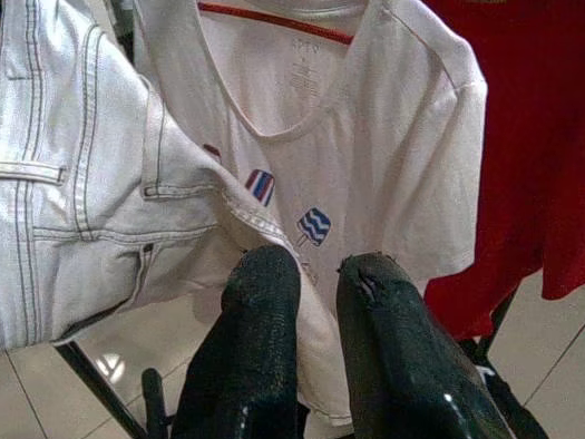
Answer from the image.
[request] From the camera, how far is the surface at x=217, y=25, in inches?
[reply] 16.1 in
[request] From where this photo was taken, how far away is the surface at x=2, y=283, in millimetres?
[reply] 281 mm
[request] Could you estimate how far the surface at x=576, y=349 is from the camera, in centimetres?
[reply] 97.3 cm
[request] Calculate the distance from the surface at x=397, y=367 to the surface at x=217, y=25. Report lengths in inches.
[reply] 15.9 in
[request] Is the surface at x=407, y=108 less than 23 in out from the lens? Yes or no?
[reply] yes
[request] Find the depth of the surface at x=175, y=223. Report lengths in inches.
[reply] 13.0 in
